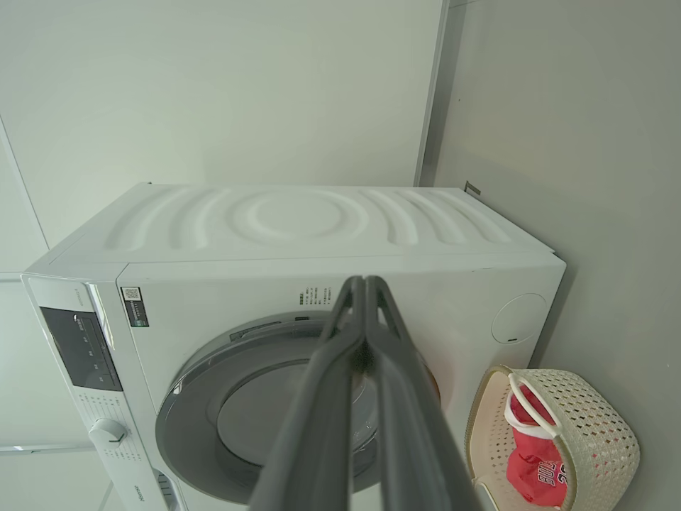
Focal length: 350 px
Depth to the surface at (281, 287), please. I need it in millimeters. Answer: 462 mm.
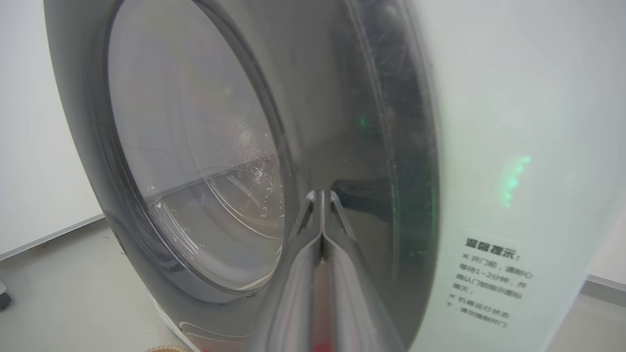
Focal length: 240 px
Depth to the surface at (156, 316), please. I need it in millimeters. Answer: 577 mm.
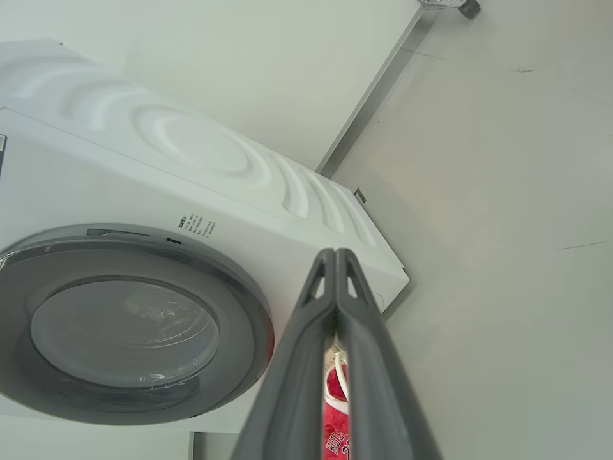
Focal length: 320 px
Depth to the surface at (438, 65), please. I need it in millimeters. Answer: 764 mm.
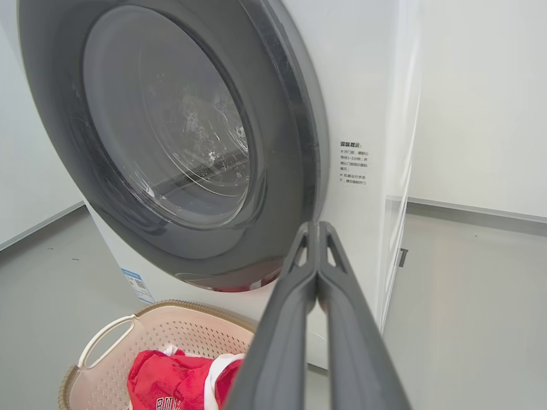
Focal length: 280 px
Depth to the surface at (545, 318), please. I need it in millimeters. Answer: 469 mm.
